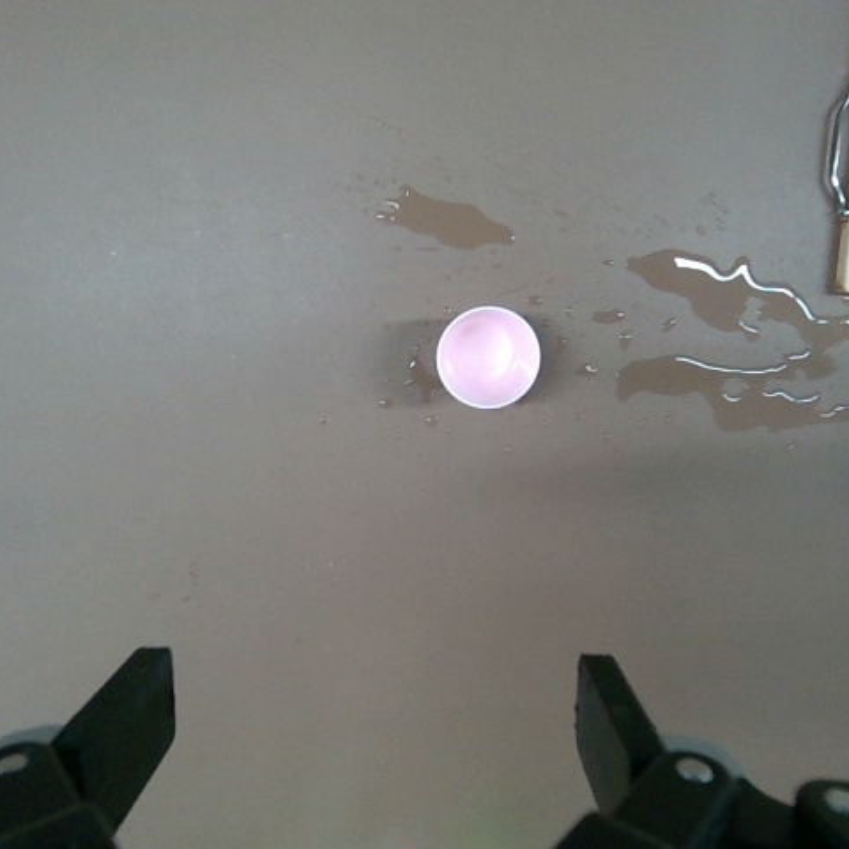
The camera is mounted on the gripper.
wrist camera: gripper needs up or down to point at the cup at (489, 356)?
up
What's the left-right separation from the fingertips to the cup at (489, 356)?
right by 6.3 cm
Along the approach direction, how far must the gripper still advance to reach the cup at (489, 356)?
38.4 cm
